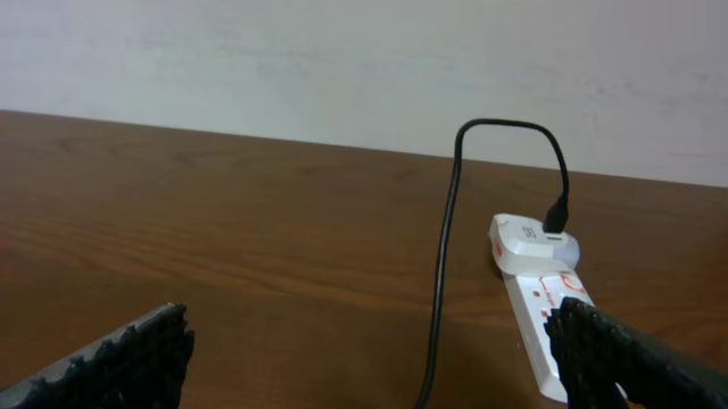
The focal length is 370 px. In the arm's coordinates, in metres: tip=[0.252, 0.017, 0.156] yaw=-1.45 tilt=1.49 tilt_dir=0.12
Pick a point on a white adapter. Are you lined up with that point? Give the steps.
White adapter: pixel (535, 255)
Spot straight below the gripper: below the image
Gap right in the image ≈ 0.155 m
Gap up in the image ≈ 0.192 m
Image right, in the arm's axes = (cos(yaw), sin(yaw)) = (cos(-1.45), sin(-1.45)) = (0.121, -0.993)
Image up, in the arm's axes = (-sin(yaw), cos(yaw)) = (0.993, 0.121)
Move = gap right × image right + gap up × image up = 0.155 × (0.121, -0.993) + 0.192 × (0.993, 0.121) = (0.209, -0.131) m
New position = tip + move = (0.252, 0.017) + (0.209, -0.131) = (0.461, -0.114) m
Distance to move = √(0.209² + (-0.131)²) = 0.247 m
Lined up (within 0.02 m)? 0.247 ≥ 0.02, so no
